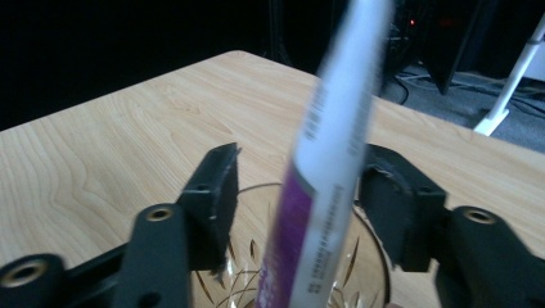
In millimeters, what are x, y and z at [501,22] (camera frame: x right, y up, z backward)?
(1246, 713, -1505)

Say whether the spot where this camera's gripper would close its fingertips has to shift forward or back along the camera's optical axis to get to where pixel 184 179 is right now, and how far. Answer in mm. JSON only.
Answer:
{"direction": "forward", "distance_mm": 168}

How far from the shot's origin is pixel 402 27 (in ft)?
5.103

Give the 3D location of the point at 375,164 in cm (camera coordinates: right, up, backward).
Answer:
(3.3, -0.4, -8.8)

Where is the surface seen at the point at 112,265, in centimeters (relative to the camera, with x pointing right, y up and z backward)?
(-3.9, -2.7, -6.7)

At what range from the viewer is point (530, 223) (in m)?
0.225

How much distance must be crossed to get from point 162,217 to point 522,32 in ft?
6.720

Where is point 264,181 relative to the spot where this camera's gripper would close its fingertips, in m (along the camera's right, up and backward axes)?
(-0.017, -0.021, -0.162)

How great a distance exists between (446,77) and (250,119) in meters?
1.440

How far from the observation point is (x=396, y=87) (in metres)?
1.706

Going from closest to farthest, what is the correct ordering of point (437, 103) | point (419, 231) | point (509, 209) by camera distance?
point (419, 231) < point (509, 209) < point (437, 103)

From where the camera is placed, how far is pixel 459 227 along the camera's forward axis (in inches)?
2.48

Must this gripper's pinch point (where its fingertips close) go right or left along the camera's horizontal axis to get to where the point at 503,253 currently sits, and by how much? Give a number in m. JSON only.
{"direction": "right", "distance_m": 0.037}

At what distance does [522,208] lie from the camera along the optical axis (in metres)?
0.237

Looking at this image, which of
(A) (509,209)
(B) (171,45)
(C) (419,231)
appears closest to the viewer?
(C) (419,231)

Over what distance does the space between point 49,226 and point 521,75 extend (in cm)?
163.3

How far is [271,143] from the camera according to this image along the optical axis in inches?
12.69

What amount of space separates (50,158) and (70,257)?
0.157 m

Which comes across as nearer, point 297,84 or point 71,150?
point 71,150

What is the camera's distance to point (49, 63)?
0.685m

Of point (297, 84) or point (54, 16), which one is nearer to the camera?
point (297, 84)

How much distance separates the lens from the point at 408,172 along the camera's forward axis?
0.261ft

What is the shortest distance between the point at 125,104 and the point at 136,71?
520mm

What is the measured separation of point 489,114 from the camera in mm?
1347

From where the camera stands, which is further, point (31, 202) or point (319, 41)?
point (319, 41)

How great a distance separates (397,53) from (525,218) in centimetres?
158.1

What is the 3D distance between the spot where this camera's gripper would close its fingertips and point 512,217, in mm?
230
